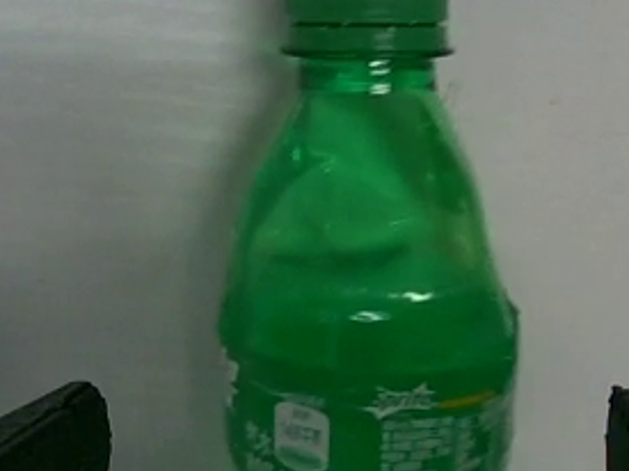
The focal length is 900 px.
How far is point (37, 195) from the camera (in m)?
0.183
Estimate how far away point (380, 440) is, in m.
0.162
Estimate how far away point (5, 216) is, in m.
0.183
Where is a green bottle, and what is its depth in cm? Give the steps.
Location: (369, 412)
Endpoints: (223, 345), (518, 345)
Size in pixels = 518 - 223 = 295 px
Actual size: about 5.6 cm
Distance = focal length * actual size / size in pixels = 900 * 5.6 / 295 = 17.1 cm
